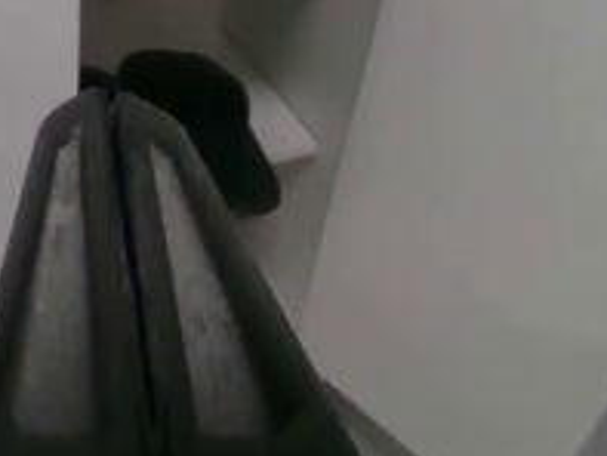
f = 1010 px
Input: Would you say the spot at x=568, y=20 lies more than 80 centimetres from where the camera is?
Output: nope
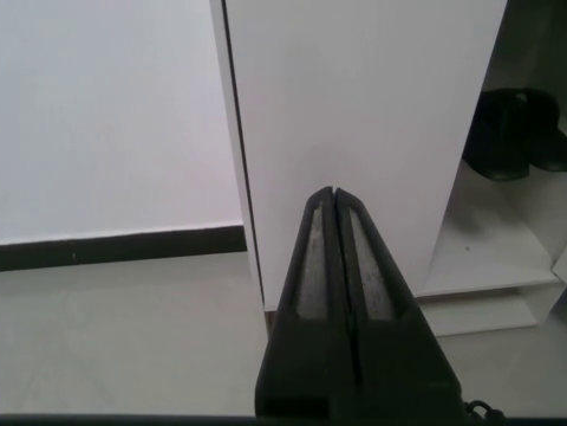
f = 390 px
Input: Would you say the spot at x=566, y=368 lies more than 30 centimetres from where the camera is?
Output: yep
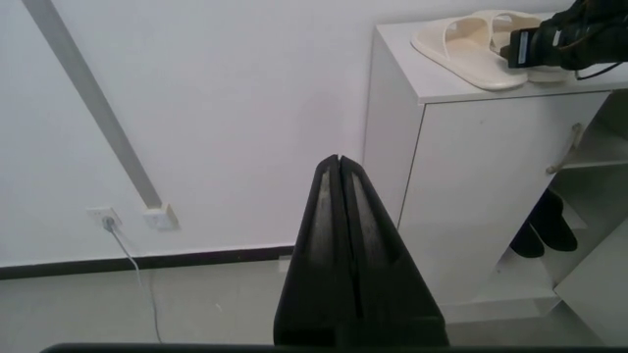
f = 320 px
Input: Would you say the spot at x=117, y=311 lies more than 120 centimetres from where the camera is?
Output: nope
